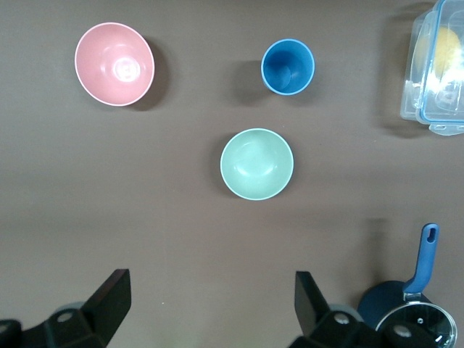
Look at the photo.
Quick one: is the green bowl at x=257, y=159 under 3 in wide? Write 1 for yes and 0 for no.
0
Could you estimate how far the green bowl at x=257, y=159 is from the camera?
Somewhere near 0.57 m.
